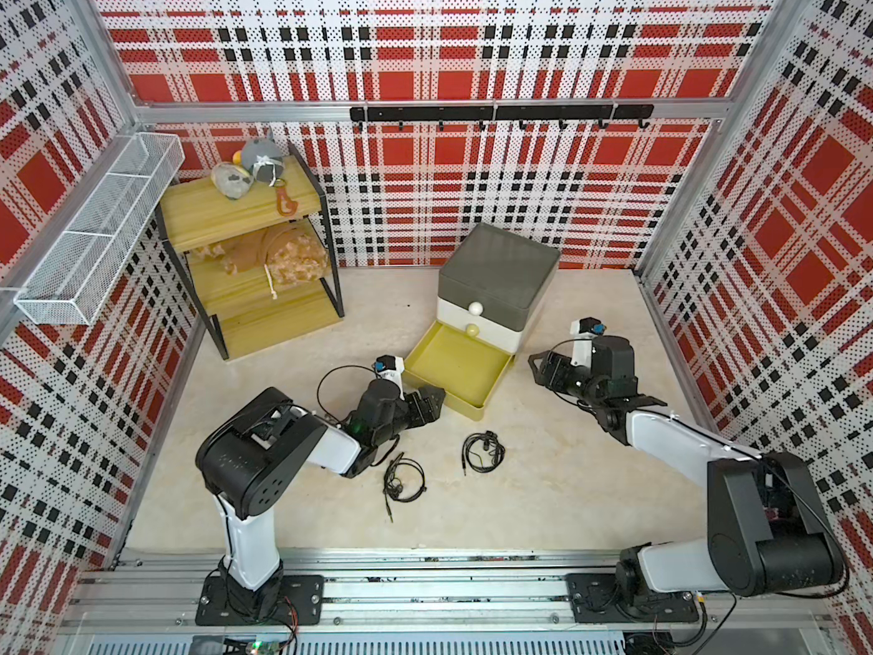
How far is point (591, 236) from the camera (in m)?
1.209
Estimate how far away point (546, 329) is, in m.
1.117
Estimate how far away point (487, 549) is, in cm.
81.6
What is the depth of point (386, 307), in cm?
116.4
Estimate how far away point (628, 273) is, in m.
1.242
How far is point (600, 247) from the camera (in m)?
1.231
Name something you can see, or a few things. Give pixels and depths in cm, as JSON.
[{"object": "orange carabiner clip", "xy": [292, 208], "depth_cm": 86.8}, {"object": "brown plush toy", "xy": [291, 254], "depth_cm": 89.9}, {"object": "wooden three-tier shelf", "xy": [256, 274], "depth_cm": 96.8}]
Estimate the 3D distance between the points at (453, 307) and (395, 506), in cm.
41.3
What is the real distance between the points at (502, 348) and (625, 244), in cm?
51.0
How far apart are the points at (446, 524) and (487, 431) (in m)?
0.198
